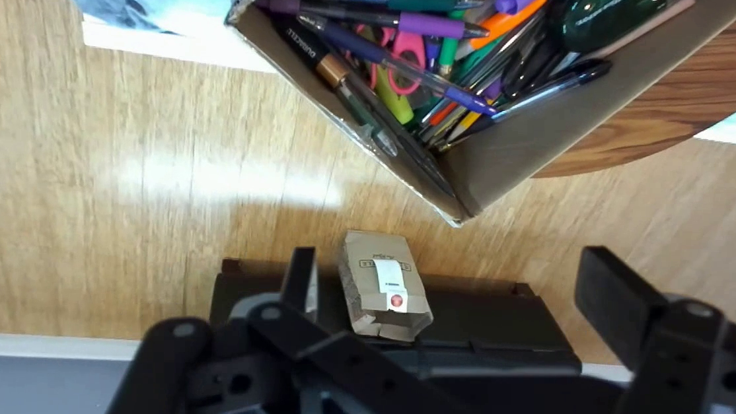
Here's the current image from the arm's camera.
Can the camera see the box right now? Return a boolean.
=> true
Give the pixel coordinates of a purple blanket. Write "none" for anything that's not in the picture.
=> none
